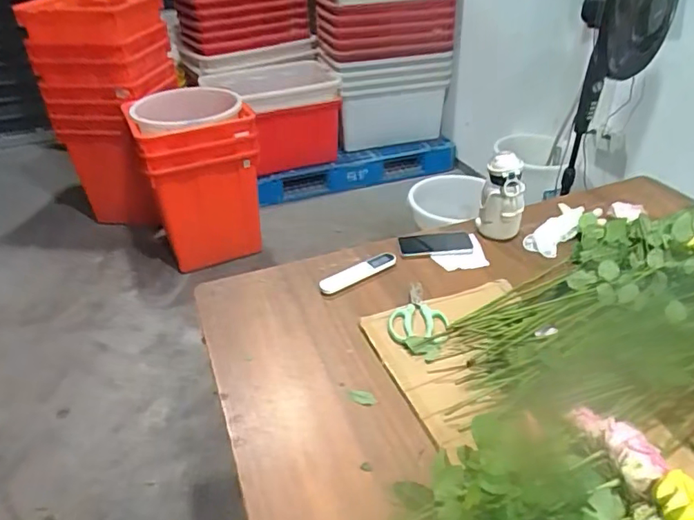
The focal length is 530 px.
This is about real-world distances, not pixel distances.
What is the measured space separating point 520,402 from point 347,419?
257 mm

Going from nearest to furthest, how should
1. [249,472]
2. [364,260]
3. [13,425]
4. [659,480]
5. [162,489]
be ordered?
[659,480] → [249,472] → [364,260] → [162,489] → [13,425]

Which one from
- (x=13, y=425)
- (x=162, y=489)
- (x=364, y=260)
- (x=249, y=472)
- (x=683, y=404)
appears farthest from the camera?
(x=13, y=425)

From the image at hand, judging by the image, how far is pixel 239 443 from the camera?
744mm

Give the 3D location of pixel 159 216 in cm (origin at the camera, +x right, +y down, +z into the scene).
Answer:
(-93.4, -21.8, 263.5)

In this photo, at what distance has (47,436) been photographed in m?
1.69

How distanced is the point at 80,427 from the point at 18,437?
0.24 metres

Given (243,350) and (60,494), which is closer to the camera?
(243,350)

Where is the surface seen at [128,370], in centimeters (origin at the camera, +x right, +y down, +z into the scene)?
(-77.8, 39.5, 188.9)

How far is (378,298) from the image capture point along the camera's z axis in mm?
1012

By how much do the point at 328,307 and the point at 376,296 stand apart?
9.5 centimetres

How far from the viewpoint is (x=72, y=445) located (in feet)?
5.37

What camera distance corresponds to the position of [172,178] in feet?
7.18

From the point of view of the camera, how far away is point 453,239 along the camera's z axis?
1.21 meters

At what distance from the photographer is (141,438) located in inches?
64.37

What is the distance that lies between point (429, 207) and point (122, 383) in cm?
152.8

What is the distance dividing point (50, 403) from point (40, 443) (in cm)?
17.9

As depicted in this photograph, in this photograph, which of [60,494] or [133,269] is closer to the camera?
[60,494]

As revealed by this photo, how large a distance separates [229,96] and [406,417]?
220.1 centimetres

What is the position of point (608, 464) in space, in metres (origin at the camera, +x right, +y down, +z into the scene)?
(0.295, 0.231, 0.597)

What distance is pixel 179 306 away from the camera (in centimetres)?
217.3

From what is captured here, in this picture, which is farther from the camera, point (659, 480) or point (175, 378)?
point (175, 378)

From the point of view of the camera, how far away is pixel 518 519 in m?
0.57
